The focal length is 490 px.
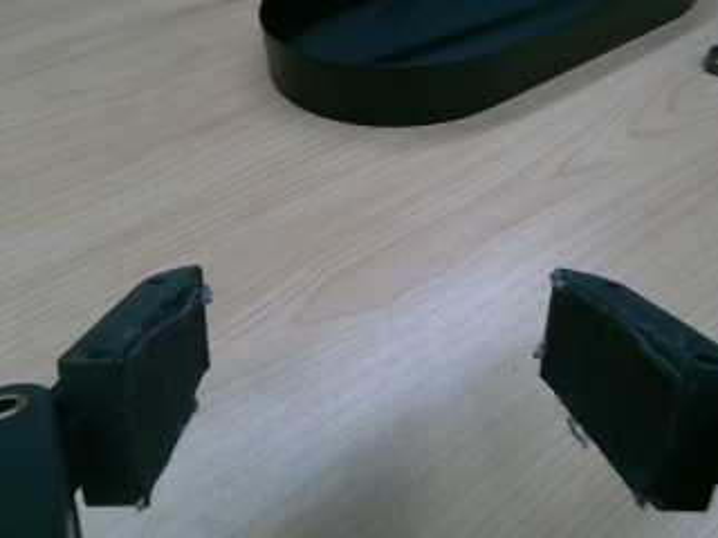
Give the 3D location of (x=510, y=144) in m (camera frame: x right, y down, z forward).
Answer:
(0.068, -0.056, 0.225)

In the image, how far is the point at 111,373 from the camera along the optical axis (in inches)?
2.54

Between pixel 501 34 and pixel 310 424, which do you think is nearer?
pixel 310 424

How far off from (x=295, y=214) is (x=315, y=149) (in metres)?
0.044

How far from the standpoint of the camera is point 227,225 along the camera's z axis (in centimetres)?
19.8

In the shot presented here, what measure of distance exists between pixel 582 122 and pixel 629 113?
24 mm

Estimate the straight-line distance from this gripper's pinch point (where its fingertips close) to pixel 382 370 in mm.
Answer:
46

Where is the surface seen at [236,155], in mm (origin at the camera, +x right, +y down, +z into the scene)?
(-58, -54, 229)

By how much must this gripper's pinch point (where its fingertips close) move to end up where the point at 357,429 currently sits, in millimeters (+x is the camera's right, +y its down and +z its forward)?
(-3, 39, 27)

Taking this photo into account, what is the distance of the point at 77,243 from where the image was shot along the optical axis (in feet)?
0.638

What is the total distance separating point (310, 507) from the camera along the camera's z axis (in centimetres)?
12.7

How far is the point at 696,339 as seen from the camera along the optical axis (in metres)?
0.074

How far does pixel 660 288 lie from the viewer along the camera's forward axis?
170 millimetres

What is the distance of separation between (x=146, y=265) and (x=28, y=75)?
0.208 meters

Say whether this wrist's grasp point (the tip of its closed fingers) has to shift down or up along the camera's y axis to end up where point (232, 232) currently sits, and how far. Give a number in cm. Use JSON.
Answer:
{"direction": "up", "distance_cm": 2.3}

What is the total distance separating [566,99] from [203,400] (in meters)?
0.219

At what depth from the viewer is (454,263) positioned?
180mm

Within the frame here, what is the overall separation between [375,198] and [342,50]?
130 millimetres

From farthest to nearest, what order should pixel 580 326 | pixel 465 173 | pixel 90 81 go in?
pixel 90 81 > pixel 465 173 > pixel 580 326

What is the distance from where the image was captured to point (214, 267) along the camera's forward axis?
183 millimetres

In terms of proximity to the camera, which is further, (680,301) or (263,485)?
(680,301)

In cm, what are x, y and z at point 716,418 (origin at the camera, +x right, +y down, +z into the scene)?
(4.8, 2.0, 6.9)

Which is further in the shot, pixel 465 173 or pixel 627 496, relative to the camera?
pixel 465 173

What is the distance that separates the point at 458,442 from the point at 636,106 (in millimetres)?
193

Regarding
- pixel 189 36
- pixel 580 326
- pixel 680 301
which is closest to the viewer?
pixel 580 326

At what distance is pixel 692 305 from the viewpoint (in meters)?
0.165

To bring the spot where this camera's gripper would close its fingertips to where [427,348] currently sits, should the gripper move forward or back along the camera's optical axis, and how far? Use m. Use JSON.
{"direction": "forward", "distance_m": 0.044}
